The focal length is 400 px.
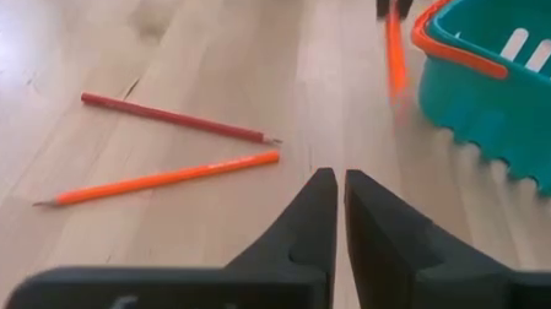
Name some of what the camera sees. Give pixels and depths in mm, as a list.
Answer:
- orange pencil (160,179): 299 mm
- teal basket (543,95): 256 mm
- red pencil (177,119): 339 mm
- wooden table (76,58): 387 mm

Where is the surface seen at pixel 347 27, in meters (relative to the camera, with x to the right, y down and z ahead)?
(0.085, -0.150, 0.459)

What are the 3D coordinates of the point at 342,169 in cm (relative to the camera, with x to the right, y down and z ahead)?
(5.5, 1.2, 32.1)

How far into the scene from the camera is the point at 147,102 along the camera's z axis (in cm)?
35.5

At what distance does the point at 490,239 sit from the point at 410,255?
26.6 cm

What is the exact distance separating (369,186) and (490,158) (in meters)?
0.290

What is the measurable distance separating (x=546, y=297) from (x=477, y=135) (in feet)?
1.077

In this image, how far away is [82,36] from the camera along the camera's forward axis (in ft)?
1.349

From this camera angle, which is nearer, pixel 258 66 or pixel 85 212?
pixel 85 212

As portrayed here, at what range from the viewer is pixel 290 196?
0.987ft

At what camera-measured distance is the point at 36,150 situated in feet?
1.028

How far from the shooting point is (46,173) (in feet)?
0.984

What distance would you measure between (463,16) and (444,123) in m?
0.102

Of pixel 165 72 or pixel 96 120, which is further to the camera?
pixel 165 72

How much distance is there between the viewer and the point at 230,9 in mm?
465

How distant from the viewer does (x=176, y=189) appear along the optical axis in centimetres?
29.8

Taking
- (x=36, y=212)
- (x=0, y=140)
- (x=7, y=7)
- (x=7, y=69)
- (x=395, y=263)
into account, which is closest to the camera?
(x=395, y=263)

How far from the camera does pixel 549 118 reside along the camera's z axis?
0.863ft
